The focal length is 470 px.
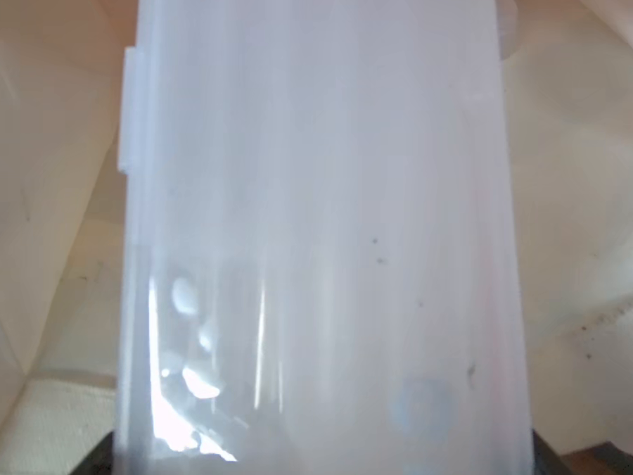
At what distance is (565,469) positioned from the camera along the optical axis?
0.085 m

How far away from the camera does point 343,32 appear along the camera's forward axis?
0.080 metres

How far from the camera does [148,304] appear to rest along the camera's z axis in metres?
0.083

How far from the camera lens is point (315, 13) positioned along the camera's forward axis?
79mm

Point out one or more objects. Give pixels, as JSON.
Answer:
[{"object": "pencil case", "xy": [318, 211]}]
